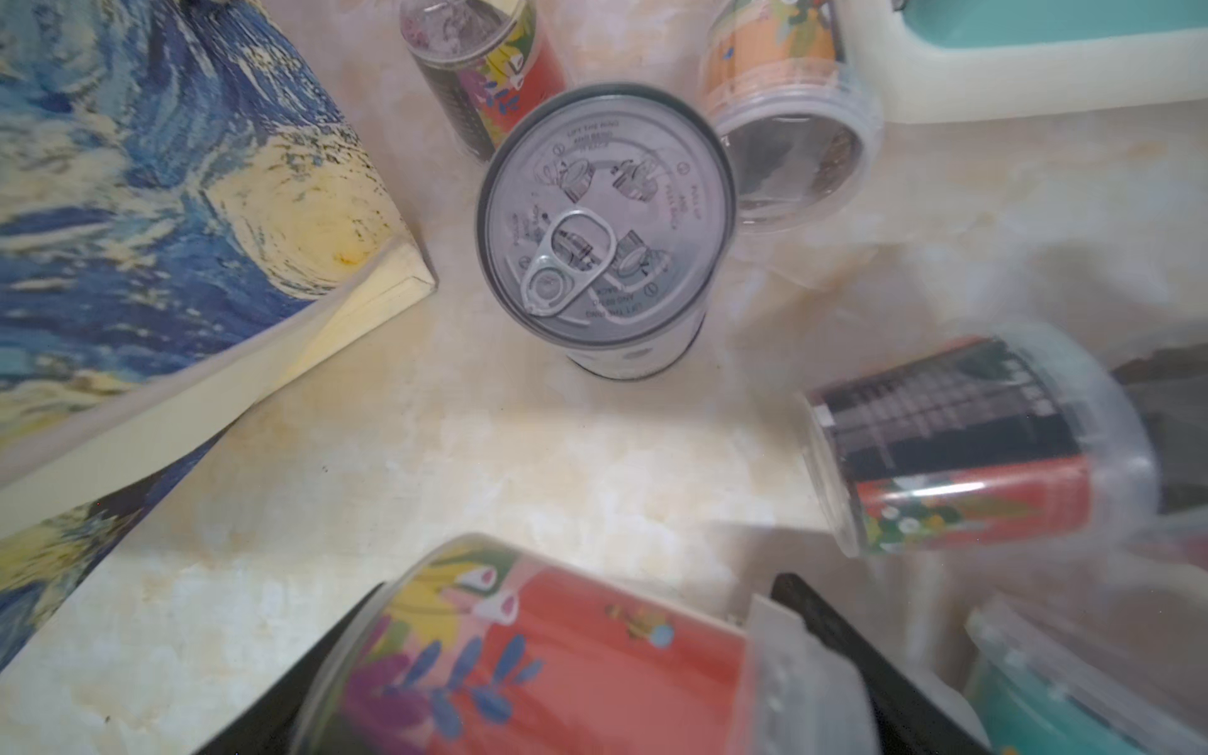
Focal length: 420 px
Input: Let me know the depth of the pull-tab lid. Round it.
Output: Approx. 5 inches.
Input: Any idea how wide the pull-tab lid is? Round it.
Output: Approx. 3 inches.
